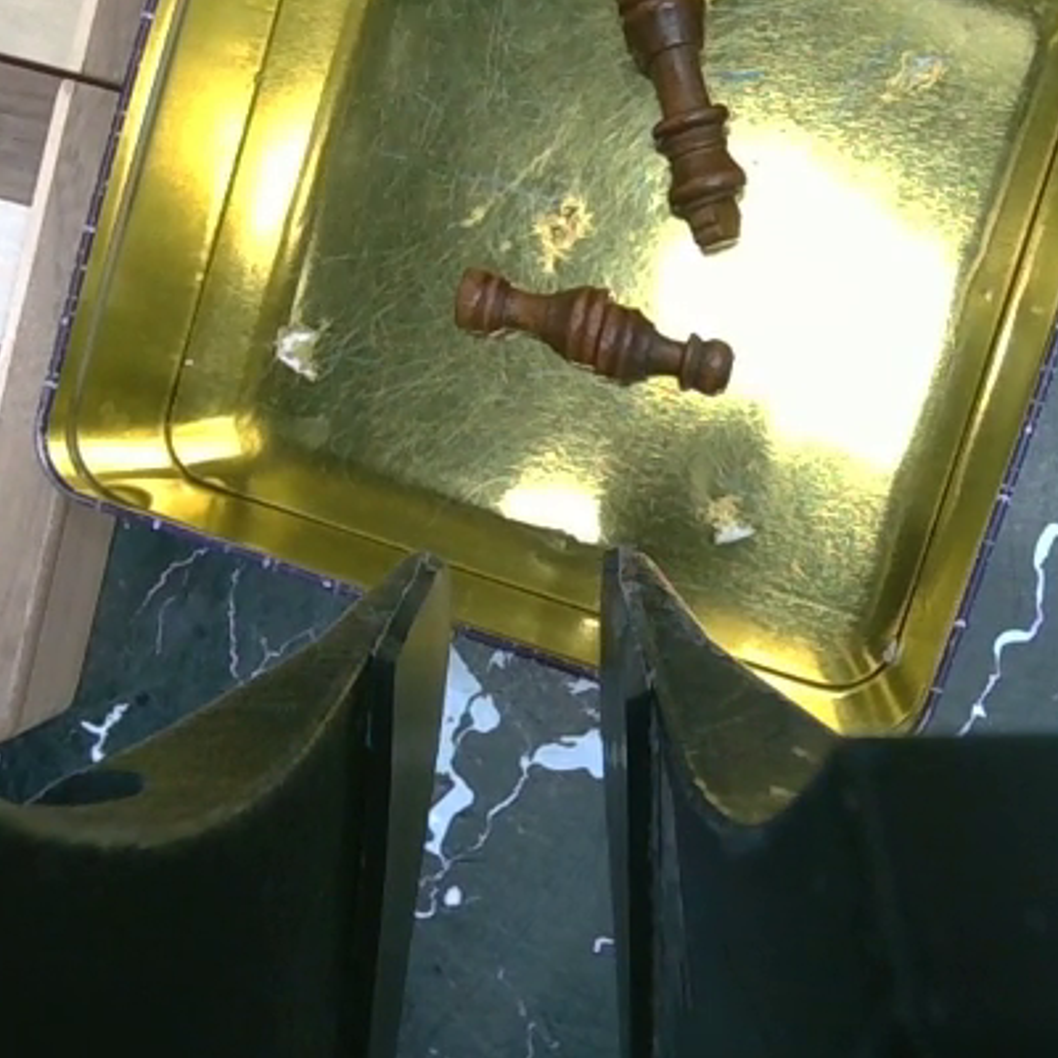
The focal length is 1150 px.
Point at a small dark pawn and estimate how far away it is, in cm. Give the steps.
Location: (593, 331)
Opposite edges: (458, 285), (729, 375)
Apparent size = √((729 − 458)² + (375 − 285)²) = 286 px
Physical size ≈ 5.8 cm
Distance = focal length × physical size / apparent size = 1150 × 5.8 / 286 = 23.3 cm
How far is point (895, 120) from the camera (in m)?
0.238
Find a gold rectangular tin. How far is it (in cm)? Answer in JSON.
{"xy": [390, 115], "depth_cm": 25.1}
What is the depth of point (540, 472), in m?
0.251
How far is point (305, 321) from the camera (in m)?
0.255
